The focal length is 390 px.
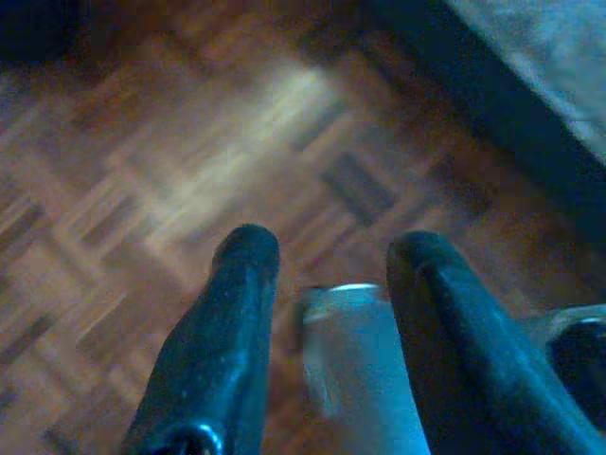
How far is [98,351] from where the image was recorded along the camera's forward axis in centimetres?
65.2

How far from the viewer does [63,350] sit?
25.65 inches

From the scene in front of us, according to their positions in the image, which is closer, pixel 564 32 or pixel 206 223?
pixel 564 32

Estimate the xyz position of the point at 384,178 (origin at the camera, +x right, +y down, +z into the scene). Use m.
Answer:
(0.134, -0.086, 0.660)

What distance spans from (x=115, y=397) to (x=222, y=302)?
728 millimetres

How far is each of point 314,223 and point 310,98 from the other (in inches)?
8.48

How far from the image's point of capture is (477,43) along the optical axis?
19.53 inches

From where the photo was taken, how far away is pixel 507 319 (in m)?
0.062

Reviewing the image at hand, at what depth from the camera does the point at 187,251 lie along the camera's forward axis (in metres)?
0.651

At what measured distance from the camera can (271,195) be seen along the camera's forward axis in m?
0.658

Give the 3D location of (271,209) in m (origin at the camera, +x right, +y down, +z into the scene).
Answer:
(-0.063, -0.033, 0.658)

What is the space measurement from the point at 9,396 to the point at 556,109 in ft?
3.163

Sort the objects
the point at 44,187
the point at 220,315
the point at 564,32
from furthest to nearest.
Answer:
the point at 44,187, the point at 564,32, the point at 220,315

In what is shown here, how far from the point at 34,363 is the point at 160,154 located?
425mm

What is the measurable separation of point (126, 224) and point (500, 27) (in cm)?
62.4

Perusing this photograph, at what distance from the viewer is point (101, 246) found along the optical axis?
0.652m

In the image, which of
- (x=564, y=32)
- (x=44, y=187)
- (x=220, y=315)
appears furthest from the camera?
(x=44, y=187)

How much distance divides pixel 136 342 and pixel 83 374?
11.0 cm

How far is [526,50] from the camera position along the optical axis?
1.459ft

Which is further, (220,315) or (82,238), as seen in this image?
(82,238)

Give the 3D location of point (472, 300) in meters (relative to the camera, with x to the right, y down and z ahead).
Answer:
(0.028, 0.012, 0.065)

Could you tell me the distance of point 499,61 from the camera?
490 mm

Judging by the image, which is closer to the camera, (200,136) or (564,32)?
(564,32)
